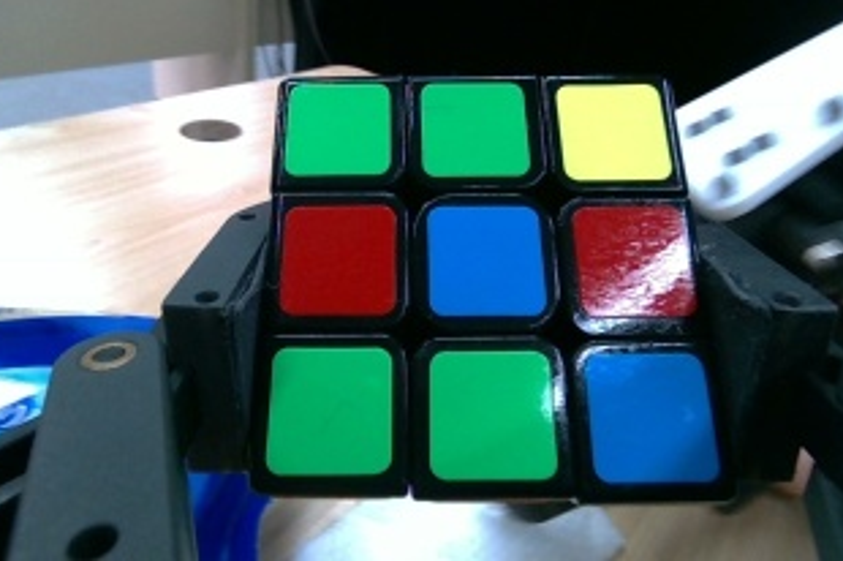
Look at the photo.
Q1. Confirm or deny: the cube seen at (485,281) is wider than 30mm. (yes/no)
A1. No.

